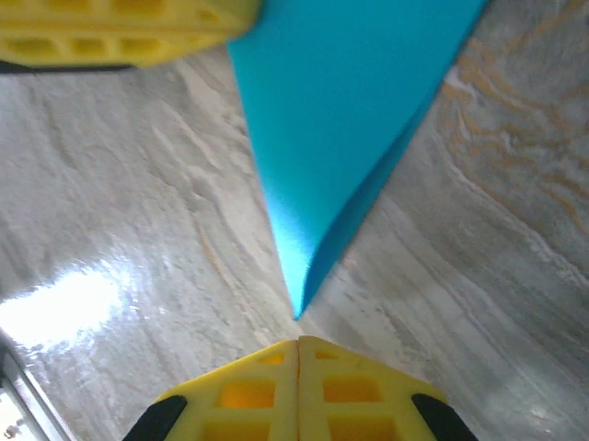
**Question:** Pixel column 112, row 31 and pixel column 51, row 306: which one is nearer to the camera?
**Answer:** pixel column 112, row 31

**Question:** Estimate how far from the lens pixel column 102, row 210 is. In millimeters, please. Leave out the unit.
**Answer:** 151

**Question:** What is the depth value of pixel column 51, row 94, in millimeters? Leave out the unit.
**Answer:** 155

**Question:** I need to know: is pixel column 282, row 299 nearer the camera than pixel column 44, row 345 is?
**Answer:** Yes.

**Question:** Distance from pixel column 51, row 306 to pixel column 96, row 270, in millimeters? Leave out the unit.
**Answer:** 61

